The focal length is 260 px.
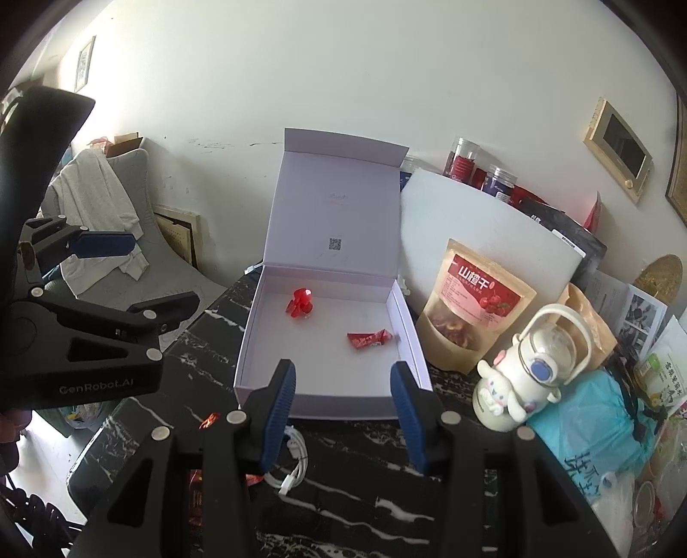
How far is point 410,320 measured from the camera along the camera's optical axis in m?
0.372

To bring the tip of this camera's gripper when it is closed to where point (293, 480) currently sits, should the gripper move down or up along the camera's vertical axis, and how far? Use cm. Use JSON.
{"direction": "down", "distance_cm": 14.8}

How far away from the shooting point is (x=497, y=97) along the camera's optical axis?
36.9cm

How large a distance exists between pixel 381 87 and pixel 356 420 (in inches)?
25.11

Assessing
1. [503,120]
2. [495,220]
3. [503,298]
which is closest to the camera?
[503,298]

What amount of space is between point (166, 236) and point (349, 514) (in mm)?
1095

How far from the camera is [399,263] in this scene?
0.460 meters

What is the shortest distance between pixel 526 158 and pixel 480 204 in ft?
0.888

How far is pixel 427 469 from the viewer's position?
63 mm

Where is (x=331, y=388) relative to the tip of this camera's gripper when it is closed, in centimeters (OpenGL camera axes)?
(-1.4, -8.1, -19.6)

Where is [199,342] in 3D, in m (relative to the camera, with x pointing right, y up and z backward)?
(-0.205, -0.066, -0.338)

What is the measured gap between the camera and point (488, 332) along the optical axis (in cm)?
33.1

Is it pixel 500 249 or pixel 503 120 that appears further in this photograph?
pixel 503 120

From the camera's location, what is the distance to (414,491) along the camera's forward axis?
23.3 centimetres

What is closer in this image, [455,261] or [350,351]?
[455,261]

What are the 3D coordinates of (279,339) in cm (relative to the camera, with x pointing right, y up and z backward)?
(-9.0, -6.2, -37.0)

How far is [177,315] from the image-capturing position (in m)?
0.121

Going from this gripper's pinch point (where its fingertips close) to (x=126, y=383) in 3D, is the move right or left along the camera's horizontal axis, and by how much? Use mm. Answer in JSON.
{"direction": "left", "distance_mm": 86}

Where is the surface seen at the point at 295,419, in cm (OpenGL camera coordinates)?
(-5.5, -14.5, -28.5)

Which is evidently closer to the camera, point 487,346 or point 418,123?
point 487,346

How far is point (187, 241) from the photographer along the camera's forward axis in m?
0.868

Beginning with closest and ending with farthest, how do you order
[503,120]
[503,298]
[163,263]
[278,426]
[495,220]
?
[278,426], [503,298], [495,220], [503,120], [163,263]

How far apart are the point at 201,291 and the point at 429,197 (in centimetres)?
75.0

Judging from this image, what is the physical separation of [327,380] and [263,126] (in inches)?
25.43

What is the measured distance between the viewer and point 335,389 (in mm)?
325

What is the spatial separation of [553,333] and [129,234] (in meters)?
0.428

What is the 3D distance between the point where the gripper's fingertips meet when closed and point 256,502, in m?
0.207
